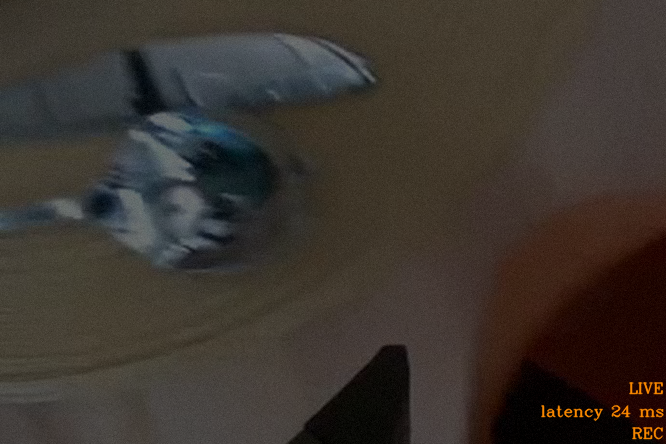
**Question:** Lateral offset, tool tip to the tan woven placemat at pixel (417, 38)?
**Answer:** left by 0.5 cm

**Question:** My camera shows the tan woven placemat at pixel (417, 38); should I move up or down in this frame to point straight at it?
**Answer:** up

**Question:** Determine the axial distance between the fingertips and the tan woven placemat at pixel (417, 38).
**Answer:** 8.1 cm

